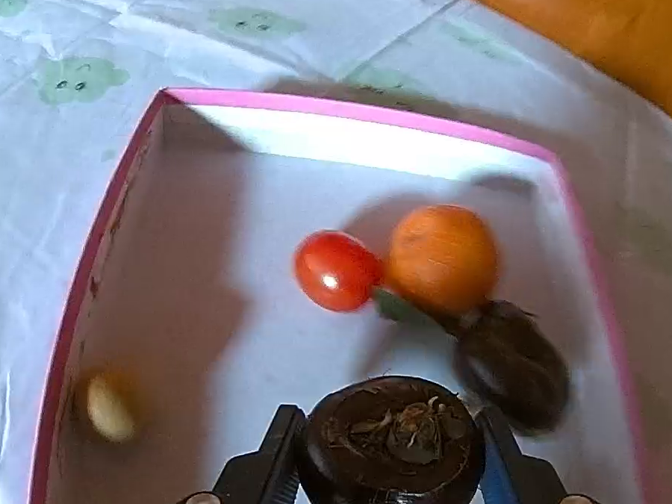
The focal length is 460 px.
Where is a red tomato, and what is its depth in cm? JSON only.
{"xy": [339, 275], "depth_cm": 14.8}
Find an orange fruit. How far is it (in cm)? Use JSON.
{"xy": [443, 258], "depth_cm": 14.7}
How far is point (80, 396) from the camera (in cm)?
10.4
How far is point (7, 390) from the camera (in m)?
0.115
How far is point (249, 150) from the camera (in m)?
0.189
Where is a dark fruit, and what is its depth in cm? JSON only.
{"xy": [389, 454], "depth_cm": 9.7}
